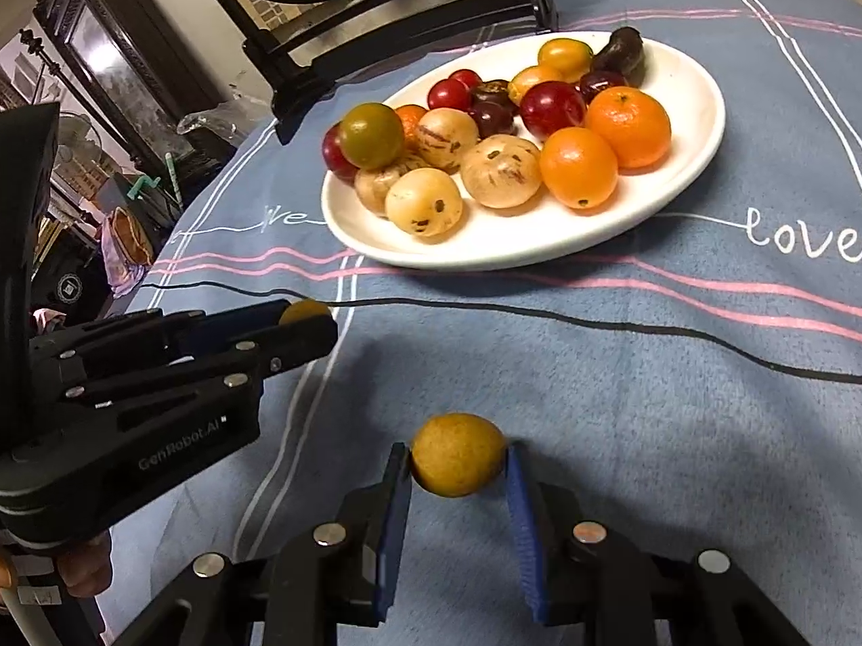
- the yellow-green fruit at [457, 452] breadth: 3 centimeters
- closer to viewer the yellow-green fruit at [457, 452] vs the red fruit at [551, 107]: the yellow-green fruit
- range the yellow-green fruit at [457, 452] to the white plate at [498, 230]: 13 centimeters
